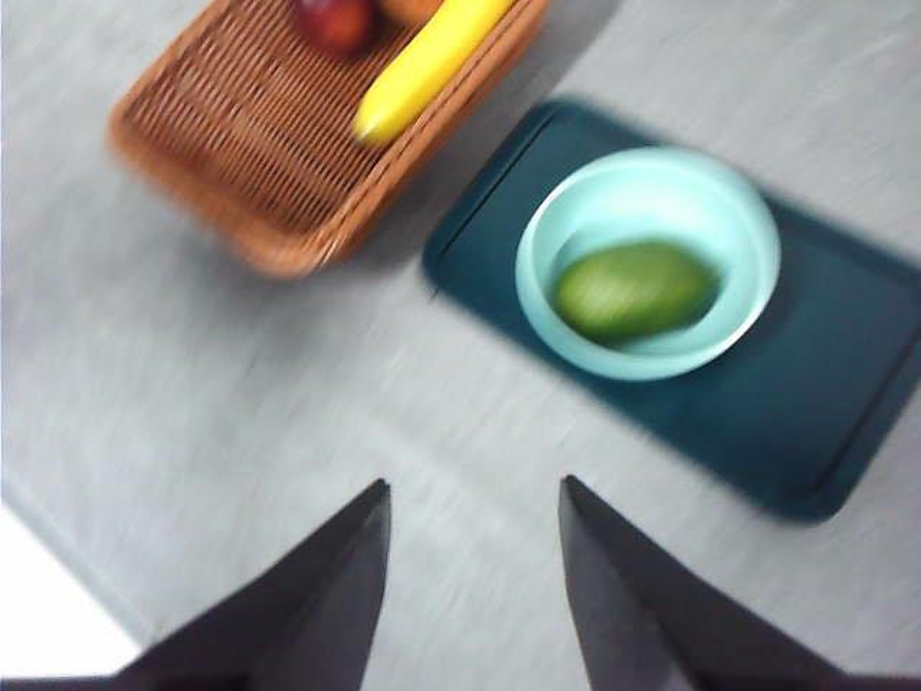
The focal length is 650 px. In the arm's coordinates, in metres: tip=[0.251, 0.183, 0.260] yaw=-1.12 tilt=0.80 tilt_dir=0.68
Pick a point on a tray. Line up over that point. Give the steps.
Tray: pixel (835, 389)
Where the gripper would land: (570, 575)
Gap right in the picture: about 0.141 m
Gap up in the picture: about 0.091 m
Picture right, in the arm's axes = (cos(yaw), sin(yaw)) = (cos(-1.12), sin(-1.12)) = (0.436, -0.900)
Picture up, in the arm's axes = (-sin(yaw), cos(yaw)) = (0.900, 0.436)
Move = gap right * picture right + gap up * picture up = 0.141 * (0.436, -0.900) + 0.091 * (0.900, 0.436) = (0.143, -0.087) m
Target = tip + move = (0.251, 0.183) + (0.143, -0.087) = (0.394, 0.096) m
Length of the move = sqrt(0.143^2 + (-0.087)^2) = 0.167 m
Already lined up (within 0.02 m)? 0.167 >= 0.02, so no
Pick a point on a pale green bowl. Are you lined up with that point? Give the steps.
Pale green bowl: pixel (648, 180)
Where the gripper would land: (570, 575)
Gap right in the picture: about 0.055 m
Gap up in the picture: about 0.193 m
Picture right, in the arm's axes = (cos(yaw), sin(yaw)) = (cos(-1.12), sin(-1.12)) = (0.436, -0.900)
Picture up, in the arm's axes = (-sin(yaw), cos(yaw)) = (0.900, 0.436)
Move = gap right * picture right + gap up * picture up = 0.055 * (0.436, -0.900) + 0.193 * (0.900, 0.436) = (0.198, 0.035) m
Target = tip + move = (0.251, 0.183) + (0.198, 0.035) = (0.449, 0.218) m
Length of the move = sqrt(0.198^2 + 0.035^2) = 0.201 m
Lined up (within 0.02 m)? 0.201 >= 0.02, so no
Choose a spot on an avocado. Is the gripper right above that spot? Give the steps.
Avocado: pixel (633, 290)
Where the gripper would land: (570, 575)
Gap right in the picture: about 0.043 m
Gap up in the picture: about 0.129 m
Picture right, in the arm's axes = (cos(yaw), sin(yaw)) = (cos(-1.12), sin(-1.12)) = (0.436, -0.900)
Picture up, in the arm's axes = (-sin(yaw), cos(yaw)) = (0.900, 0.436)
Move = gap right * picture right + gap up * picture up = 0.043 * (0.436, -0.900) + 0.129 * (0.900, 0.436) = (0.135, 0.018) m
Target = tip + move = (0.251, 0.183) + (0.135, 0.018) = (0.386, 0.201) m
Length of the move = sqrt(0.135^2 + 0.018^2) = 0.136 m
Lined up (within 0.02 m)? 0.136 >= 0.02, so no
